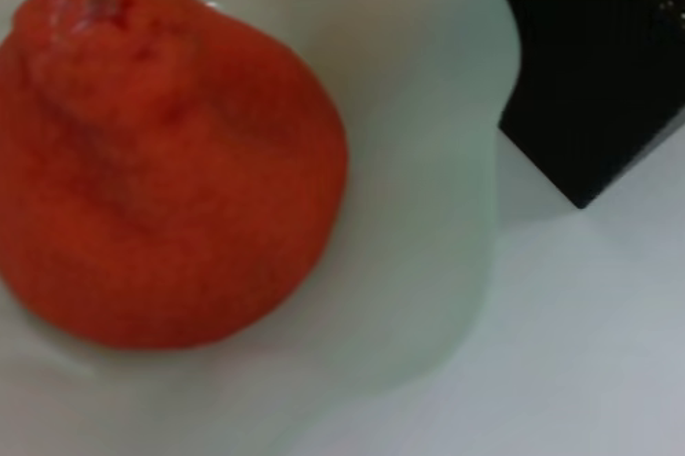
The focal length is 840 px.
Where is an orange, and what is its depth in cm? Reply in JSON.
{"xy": [147, 158], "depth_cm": 16.1}
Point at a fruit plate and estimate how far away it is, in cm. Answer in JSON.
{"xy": [407, 35], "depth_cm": 21.1}
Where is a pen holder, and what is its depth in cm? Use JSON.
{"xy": [641, 7], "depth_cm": 18.6}
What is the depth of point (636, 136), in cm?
20.9
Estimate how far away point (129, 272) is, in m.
0.17
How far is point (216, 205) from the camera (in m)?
0.17
